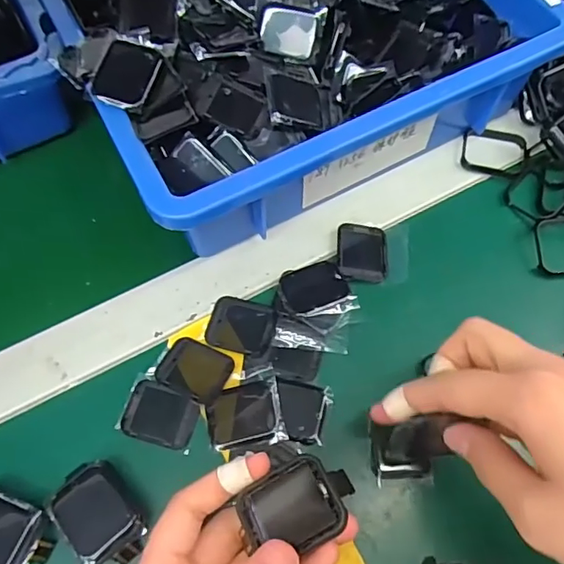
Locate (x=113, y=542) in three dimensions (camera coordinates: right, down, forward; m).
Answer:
(-0.082, 0.127, 0.257)

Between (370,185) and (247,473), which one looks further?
(370,185)

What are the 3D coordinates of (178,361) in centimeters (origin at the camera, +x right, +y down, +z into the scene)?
(-6.1, 4.7, 31.0)

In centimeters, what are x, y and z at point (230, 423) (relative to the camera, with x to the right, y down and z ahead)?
(-2.9, 8.0, 29.6)

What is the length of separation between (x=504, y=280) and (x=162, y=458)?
234 mm

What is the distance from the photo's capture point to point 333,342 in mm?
313

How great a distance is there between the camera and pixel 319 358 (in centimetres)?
31.0

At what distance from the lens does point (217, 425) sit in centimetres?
29.5

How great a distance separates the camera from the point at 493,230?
348 mm

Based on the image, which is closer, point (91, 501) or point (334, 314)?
point (91, 501)

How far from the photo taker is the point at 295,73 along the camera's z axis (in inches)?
13.07

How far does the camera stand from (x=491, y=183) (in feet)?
1.19

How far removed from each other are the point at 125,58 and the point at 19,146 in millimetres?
124

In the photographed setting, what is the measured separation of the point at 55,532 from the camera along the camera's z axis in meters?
0.27

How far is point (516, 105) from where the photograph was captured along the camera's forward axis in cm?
38.6

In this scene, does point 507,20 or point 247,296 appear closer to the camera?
point 247,296

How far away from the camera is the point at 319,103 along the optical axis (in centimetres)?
33.0

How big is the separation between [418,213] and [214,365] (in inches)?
6.61

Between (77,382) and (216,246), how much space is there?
11.6 cm

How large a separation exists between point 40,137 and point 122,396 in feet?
0.68

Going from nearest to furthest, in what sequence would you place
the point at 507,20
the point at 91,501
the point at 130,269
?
the point at 91,501
the point at 507,20
the point at 130,269

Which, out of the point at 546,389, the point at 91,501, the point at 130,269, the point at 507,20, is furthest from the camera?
the point at 130,269

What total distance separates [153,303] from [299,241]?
101mm
